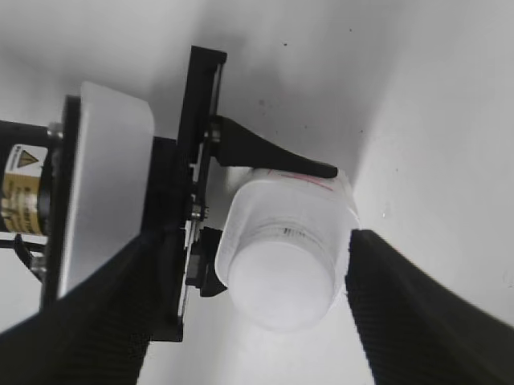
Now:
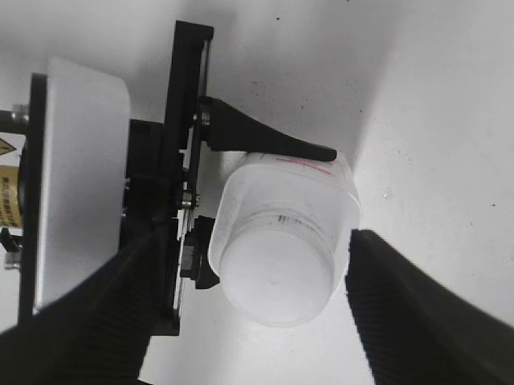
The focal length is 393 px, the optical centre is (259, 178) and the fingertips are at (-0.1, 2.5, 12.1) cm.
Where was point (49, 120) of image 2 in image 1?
[82, 138]
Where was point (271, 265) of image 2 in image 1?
[276, 274]
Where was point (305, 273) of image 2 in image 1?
[308, 282]
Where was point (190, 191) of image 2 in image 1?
[200, 203]
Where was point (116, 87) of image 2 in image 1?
[143, 108]
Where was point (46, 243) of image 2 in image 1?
[72, 248]
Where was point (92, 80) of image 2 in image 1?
[122, 102]
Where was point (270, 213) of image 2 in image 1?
[276, 226]
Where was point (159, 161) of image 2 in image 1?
[171, 174]
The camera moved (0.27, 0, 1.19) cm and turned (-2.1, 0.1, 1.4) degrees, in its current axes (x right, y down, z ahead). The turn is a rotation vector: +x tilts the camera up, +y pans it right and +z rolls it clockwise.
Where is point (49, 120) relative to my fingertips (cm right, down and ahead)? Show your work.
Same point in image 1: (82, 138)
Lens distortion: small
With the camera's turn undone = (82, 138) rotated by (2.1, -0.1, -1.4) degrees = (79, 128)
Shift in x = 79 − 49 = 30 px
Pixels from centre = 79 − 259 = -180 px
Depth = (focal length × move right − pixels from centre × move ahead) ÷ shift = (393 × 0.27 − (-180) × 1.19) ÷ 30 = (106.11 − (-214.2)) ÷ 30 = 320.31 ÷ 30 = 10.7 cm
Right of the camera = (x − centre x) × depth ÷ focal length = (49 − 259) × 10.7 ÷ 393 = -5.7 cm
Down from the camera = (y − centre y) × depth ÷ focal length = (120 − 178) × 10.7 ÷ 393 = -1.6 cm
From the fingertips = (right, down, depth) − fingertips = (-5.7, -1.6, 10.7) − (-0.1, 2.5, 12.1) = (-5.6, -4.1, -1.4) cm
Would closing now pinch that exact spot? no
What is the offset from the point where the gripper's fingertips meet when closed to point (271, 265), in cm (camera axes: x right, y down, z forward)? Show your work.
Same point in image 1: (276, 274)
Lens distortion: small
With the camera's turn undone = (276, 274) rotated by (2.1, -0.1, -1.4) degrees = (277, 258)
Shift in y = 258 − 265 = -7 px, too small to triangulate
Depth ≈ 13.0 cm
Right of the camera = (x − centre x) × depth ÷ focal length = (271 − 259) × 13.0 ÷ 393 = 0.4 cm
Down from the camera = (y − centre y) × depth ÷ focal length = (265 − 178) × 13.0 ÷ 393 = 2.9 cm
From the fingertips = (right, down, depth) − fingertips = (0.4, 2.9, 13.0) − (-0.1, 2.5, 12.1) = (0.5, 0.4, 0.9) cm
Would closing now pinch that exact spot? maybe
